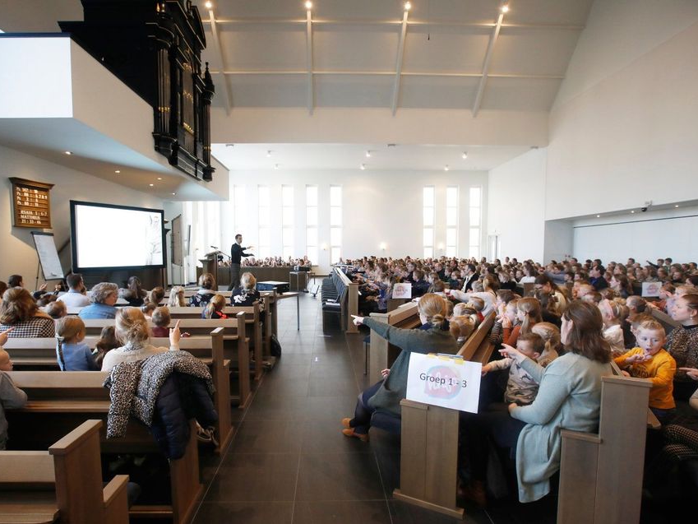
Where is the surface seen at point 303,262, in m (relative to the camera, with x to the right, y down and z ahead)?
(-1.94, 0.04, 15.86)

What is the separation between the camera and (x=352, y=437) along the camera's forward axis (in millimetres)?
3237

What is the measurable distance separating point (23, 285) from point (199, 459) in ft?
17.9

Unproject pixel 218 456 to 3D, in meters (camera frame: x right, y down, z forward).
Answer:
(-1.02, 1.52, 2.89)

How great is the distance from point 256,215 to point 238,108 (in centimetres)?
756

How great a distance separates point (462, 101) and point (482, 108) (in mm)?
744

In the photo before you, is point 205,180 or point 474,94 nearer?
point 205,180

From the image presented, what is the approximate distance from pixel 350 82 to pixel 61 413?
40.0 feet

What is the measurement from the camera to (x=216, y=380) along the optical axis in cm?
281

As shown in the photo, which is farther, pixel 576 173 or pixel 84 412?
pixel 576 173

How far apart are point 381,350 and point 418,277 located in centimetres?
407

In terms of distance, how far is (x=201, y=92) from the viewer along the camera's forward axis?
8.81 m

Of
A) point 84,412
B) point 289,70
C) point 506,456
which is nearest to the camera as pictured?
point 84,412

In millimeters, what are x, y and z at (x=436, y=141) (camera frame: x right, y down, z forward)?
(3010, -4136, 13077)

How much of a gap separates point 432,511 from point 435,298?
1.34 metres

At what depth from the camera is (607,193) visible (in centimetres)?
1068

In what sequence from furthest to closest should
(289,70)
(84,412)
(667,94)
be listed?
(289,70) > (667,94) > (84,412)

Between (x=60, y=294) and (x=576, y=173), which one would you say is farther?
(x=576, y=173)

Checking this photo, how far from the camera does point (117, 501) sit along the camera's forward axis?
5.11ft

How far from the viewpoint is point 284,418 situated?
140 inches

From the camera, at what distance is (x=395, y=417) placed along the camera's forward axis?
2.65m

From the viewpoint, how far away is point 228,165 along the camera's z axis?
17935mm

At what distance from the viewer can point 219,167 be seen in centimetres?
1222
